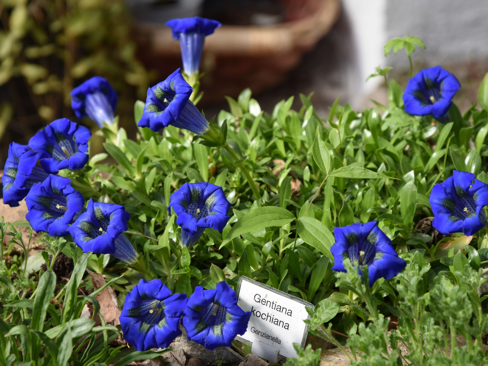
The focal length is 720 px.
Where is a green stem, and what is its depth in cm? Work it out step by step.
Position in the image: (243, 170)
Edge pixels: (225, 142), (260, 198)
Size in pixels = √((260 − 225)² + (198 − 142)²) = 66 px
Physical size ≈ 5.5 cm
Depth = focal length × physical size ÷ size in pixels = 720 × 5.5 ÷ 66 = 60.0 cm
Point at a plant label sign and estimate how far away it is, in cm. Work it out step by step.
Position in the image: (272, 319)
Edge pixels: (243, 276), (295, 356)
Size in pixels = √((295 − 243)² + (356 − 276)²) = 95 px
Physical size ≈ 7.2 cm
Depth = focal length × physical size ÷ size in pixels = 720 × 7.2 ÷ 95 = 54.6 cm
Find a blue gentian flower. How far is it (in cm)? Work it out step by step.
Position in the image: (366, 251)
Edge pixels: (334, 234), (402, 269)
Size in pixels = √((402 − 334)² + (269 − 234)²) = 76 px
Physical size ≈ 5.3 cm
Depth = focal length × physical size ÷ size in pixels = 720 × 5.3 ÷ 76 = 50.2 cm
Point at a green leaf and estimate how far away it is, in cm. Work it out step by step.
Position in the image: (259, 221)
Edge pixels: (219, 247), (289, 211)
Size in pixels = √((289 − 219)² + (247 − 211)²) = 79 px
Physical size ≈ 6.0 cm
Depth = focal length × physical size ÷ size in pixels = 720 × 6.0 ÷ 79 = 54.7 cm
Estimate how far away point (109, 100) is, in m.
0.701
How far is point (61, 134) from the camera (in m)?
0.600
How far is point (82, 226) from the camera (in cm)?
53.0
